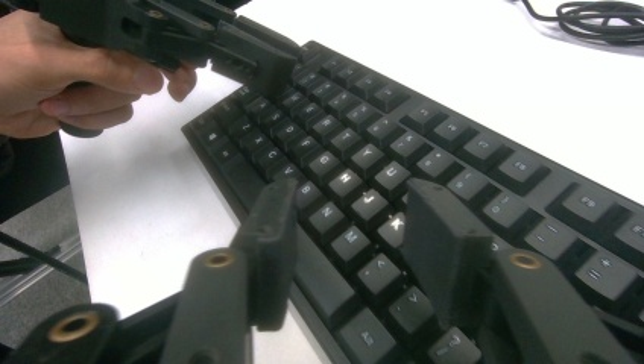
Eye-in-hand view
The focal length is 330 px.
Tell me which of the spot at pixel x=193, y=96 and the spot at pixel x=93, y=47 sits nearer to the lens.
spot at pixel x=93, y=47
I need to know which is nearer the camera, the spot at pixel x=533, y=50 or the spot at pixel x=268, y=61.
spot at pixel x=268, y=61
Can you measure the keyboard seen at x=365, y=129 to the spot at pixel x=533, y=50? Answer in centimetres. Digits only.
13.6
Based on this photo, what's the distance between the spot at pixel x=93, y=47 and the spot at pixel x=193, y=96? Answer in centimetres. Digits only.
12.3
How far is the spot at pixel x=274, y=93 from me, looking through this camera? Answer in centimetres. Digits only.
18.5
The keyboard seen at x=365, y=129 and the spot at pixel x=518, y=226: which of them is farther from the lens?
keyboard seen at x=365, y=129
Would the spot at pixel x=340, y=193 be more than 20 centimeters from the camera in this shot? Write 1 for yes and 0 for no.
0
